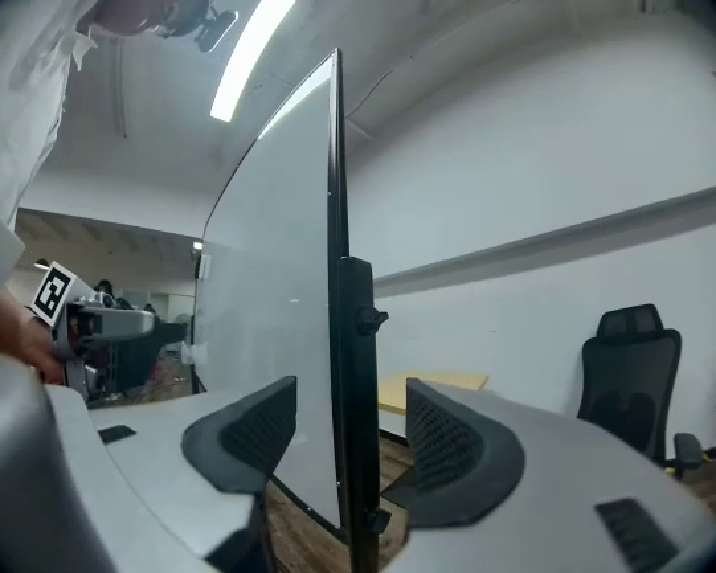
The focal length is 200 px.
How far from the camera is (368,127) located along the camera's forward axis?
6.349 ft

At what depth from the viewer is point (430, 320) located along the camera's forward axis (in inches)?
61.15

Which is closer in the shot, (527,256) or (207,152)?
(527,256)

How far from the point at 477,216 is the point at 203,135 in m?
3.349

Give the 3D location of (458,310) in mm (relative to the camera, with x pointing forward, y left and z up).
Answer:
(1393, -743, -178)

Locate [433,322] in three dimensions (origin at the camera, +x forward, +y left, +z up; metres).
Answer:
(1.538, -0.603, -0.286)

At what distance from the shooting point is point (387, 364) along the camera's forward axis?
72.59 inches

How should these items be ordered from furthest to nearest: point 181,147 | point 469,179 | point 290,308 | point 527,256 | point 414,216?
point 181,147 → point 414,216 → point 469,179 → point 527,256 → point 290,308

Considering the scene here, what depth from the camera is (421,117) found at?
1.585m

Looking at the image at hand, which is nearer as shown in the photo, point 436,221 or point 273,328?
point 273,328

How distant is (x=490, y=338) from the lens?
1200mm

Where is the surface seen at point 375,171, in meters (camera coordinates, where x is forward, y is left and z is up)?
(2.029, -0.200, 1.279)

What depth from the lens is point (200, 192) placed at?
88.14 inches

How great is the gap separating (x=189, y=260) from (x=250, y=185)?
22.288ft

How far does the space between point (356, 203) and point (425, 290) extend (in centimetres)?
131.0

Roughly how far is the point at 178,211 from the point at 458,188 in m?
3.265

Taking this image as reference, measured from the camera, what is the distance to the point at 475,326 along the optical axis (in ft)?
4.215

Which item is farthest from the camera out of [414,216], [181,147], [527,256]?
[181,147]

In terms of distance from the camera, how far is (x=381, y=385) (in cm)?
124.3

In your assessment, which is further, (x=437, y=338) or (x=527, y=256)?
(x=437, y=338)

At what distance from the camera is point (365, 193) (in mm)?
2113

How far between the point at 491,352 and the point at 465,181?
1237 millimetres

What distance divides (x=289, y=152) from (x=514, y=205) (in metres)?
1.396
